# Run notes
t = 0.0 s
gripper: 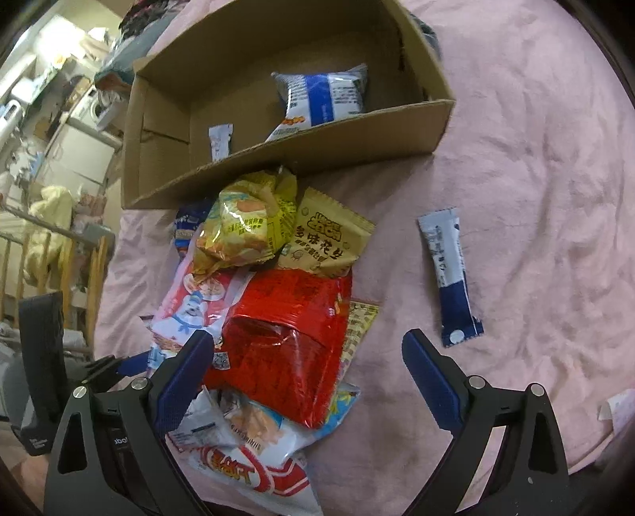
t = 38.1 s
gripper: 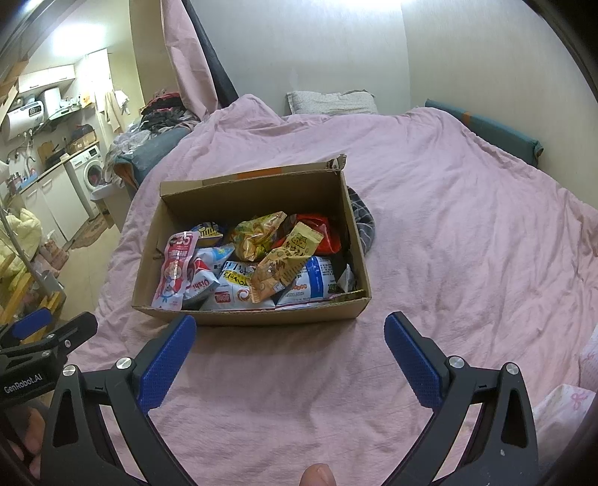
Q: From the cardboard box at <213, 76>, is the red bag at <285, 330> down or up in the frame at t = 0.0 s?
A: down
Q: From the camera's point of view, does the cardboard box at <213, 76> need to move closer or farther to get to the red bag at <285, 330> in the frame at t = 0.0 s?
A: closer
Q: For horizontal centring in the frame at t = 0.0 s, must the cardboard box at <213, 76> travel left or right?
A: right
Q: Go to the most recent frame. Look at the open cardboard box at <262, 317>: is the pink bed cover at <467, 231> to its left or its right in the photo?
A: right
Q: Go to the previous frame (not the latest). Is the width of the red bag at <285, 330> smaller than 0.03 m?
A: no
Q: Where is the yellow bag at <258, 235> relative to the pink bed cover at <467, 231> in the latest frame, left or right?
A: left
